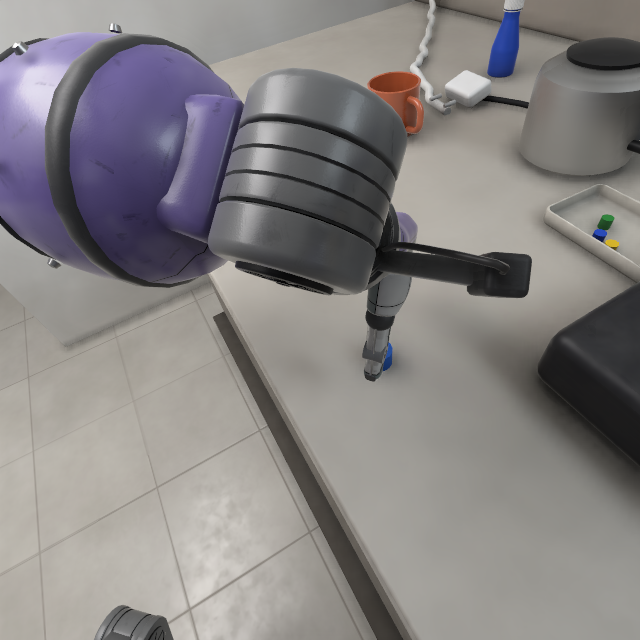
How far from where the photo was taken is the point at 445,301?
1.533ft

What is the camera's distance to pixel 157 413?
139.9cm

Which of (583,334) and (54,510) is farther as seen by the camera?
(54,510)

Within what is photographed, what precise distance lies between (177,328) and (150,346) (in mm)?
124

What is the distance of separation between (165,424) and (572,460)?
129.0cm

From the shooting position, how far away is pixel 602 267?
47.2cm

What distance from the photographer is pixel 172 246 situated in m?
0.174

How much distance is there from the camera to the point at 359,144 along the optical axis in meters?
0.137

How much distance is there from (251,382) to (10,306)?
52.36 inches

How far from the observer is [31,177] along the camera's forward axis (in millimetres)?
157

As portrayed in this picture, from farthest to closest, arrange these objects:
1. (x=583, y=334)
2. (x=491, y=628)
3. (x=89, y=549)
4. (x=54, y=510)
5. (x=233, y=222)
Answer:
1. (x=54, y=510)
2. (x=89, y=549)
3. (x=583, y=334)
4. (x=491, y=628)
5. (x=233, y=222)

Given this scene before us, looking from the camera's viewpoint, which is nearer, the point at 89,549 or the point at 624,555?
the point at 624,555

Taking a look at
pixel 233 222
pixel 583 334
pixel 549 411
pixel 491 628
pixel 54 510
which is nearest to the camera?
pixel 233 222

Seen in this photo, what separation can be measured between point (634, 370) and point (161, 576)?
120.8cm

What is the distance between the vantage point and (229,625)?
3.250 feet

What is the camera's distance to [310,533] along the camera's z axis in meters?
1.101

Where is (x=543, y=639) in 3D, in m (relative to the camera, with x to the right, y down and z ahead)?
(0.151, 0.216, 0.270)

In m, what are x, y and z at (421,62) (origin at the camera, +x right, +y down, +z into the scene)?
(0.230, -0.584, 0.908)

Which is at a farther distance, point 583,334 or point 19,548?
point 19,548

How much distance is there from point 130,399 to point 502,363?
4.528 feet

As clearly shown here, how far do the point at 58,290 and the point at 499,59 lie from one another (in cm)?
154.5

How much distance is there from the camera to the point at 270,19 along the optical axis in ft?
4.108

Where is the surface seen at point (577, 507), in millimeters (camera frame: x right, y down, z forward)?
(204, 149, 317)
